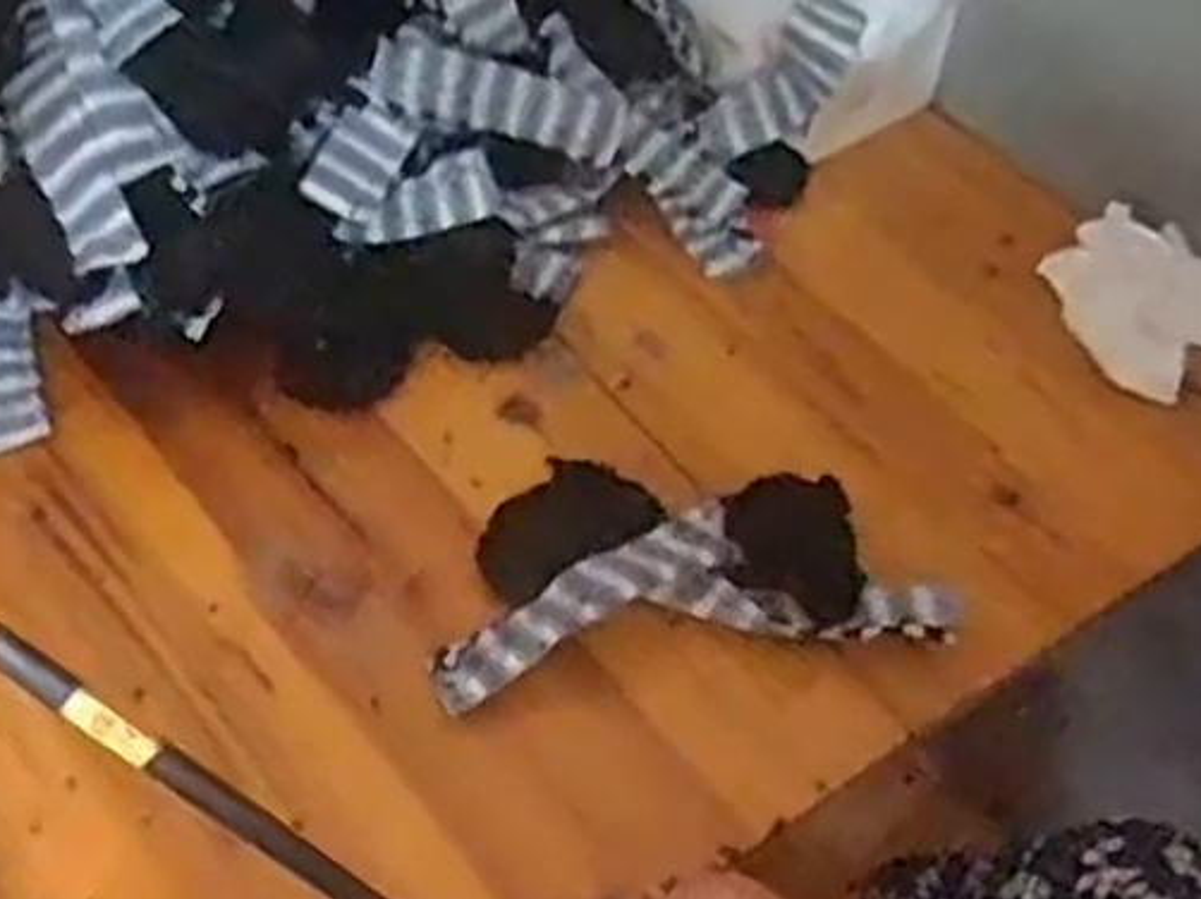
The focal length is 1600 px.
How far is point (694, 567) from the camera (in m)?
0.631
